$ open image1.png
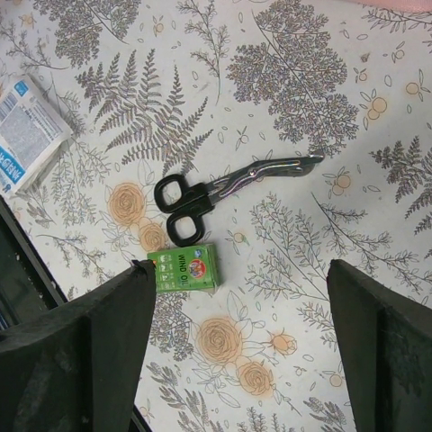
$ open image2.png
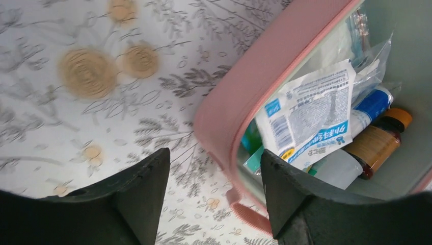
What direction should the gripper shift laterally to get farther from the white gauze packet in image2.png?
Left
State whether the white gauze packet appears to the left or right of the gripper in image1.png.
Left
